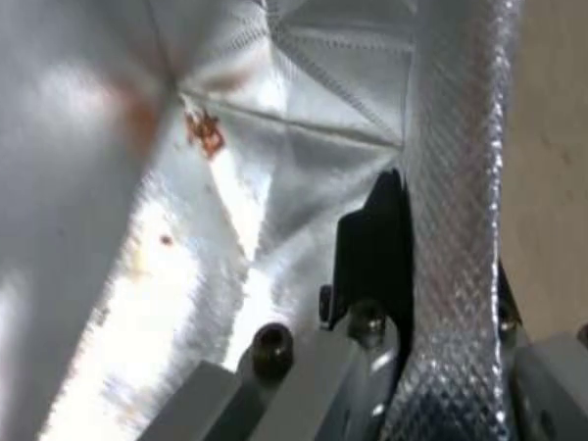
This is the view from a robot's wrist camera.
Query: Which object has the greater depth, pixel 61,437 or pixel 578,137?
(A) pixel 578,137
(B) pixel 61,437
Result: A
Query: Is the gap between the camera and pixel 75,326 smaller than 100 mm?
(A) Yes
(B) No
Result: B
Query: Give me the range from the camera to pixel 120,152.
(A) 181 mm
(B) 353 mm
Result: B
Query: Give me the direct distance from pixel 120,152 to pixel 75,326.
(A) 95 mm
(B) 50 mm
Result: A
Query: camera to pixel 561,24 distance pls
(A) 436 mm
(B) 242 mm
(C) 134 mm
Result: A
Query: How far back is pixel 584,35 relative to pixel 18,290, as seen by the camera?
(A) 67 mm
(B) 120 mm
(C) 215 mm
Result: B
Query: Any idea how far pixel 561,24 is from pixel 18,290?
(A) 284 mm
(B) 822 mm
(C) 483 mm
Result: C
